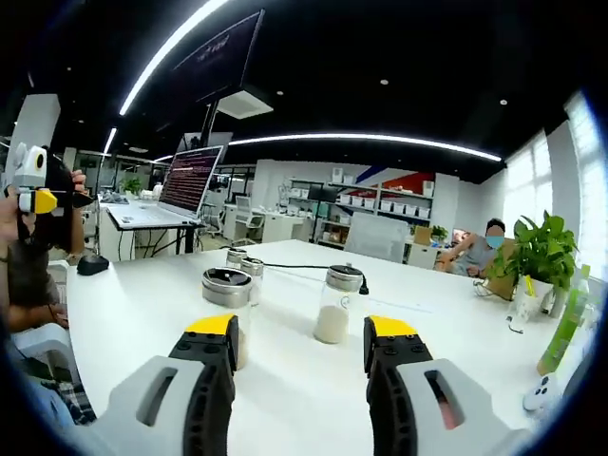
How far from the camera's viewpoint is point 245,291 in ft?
0.610

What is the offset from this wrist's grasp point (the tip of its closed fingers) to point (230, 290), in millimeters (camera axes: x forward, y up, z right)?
(49, -5, -80)

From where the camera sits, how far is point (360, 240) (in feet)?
4.955

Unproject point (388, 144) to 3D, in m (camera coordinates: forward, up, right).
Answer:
(4.115, 1.937, 2.009)

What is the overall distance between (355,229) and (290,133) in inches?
130.69

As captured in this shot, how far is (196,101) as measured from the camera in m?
0.505

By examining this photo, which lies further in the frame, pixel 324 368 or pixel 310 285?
pixel 310 285

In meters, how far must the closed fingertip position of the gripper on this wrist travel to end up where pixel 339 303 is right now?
0.167

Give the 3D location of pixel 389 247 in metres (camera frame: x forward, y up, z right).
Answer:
(1.388, -0.149, 0.643)

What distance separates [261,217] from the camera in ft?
12.845

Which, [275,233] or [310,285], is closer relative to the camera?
[310,285]

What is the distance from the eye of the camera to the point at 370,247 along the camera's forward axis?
1458 millimetres

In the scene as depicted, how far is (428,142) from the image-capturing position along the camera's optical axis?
2.842 metres

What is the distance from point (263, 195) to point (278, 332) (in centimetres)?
569.6

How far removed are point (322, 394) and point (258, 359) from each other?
0.098m

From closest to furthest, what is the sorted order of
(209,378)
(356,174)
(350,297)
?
(209,378)
(350,297)
(356,174)

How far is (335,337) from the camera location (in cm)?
28.4

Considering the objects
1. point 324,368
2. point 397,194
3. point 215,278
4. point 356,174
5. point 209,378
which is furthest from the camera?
point 356,174

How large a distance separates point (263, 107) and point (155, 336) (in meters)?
3.454

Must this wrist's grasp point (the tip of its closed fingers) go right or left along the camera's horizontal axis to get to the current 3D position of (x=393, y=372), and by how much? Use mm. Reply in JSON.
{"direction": "right", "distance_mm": 22}

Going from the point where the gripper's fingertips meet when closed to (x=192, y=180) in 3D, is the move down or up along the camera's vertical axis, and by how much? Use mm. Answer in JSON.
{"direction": "up", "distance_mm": 215}

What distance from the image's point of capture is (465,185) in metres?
3.869

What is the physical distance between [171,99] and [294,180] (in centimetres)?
511.1

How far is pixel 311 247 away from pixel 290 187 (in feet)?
15.526

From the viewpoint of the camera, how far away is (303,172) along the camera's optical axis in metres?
5.657

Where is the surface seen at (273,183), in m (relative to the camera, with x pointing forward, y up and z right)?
(5.768, 1.283, -0.861)

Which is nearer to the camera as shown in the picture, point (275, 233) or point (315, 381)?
point (315, 381)
